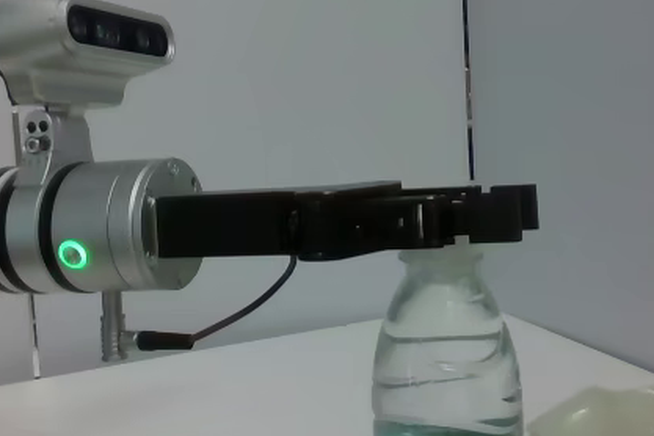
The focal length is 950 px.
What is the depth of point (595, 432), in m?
0.49
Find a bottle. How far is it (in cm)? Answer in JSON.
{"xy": [446, 394], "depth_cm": 37.5}
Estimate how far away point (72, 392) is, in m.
0.71
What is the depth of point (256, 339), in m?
0.84
